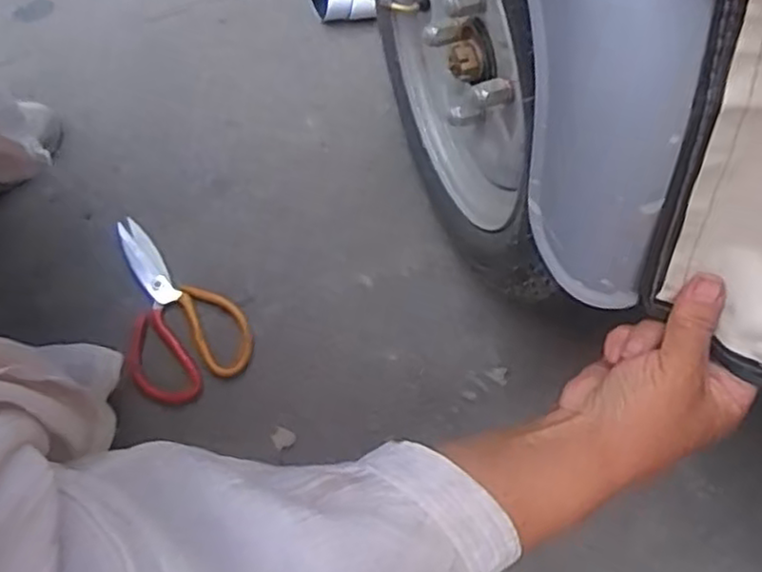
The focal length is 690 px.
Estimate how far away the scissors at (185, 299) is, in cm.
71.6
